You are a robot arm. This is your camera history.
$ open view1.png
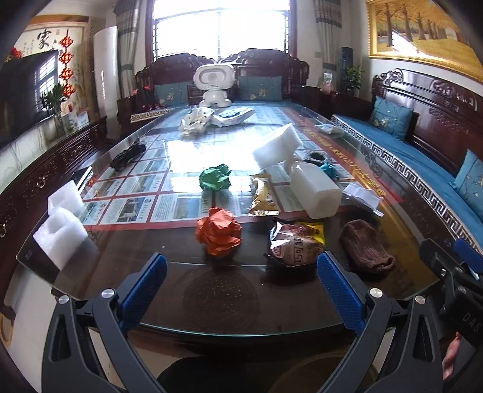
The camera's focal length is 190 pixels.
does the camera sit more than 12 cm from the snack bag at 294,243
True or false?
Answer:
True
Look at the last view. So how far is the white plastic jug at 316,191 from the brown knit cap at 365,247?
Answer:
10.5 cm
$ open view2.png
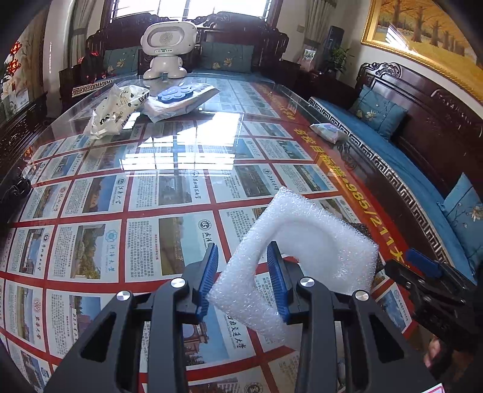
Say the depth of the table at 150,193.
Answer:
20.6 cm
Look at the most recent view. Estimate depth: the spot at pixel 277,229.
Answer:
11.1 cm
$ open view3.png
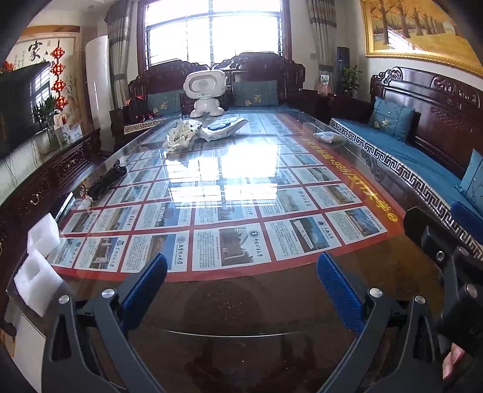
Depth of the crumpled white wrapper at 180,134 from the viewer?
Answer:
54.3 cm
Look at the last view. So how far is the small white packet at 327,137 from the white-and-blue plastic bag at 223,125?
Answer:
37.5 cm
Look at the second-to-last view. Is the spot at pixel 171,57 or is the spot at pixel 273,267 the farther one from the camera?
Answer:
The spot at pixel 171,57
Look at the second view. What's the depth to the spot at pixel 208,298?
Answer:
8.1 cm
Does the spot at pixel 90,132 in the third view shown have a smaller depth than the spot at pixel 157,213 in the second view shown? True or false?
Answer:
False
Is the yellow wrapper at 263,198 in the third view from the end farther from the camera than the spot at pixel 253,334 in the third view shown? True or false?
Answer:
True
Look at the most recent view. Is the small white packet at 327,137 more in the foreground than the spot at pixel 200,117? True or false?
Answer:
True
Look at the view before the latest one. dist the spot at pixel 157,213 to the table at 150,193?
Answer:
3.3 cm
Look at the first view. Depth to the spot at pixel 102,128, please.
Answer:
142.9 cm
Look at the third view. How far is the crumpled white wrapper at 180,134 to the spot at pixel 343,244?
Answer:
53.6 cm
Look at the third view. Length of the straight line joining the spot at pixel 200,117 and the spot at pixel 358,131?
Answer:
113.1 cm
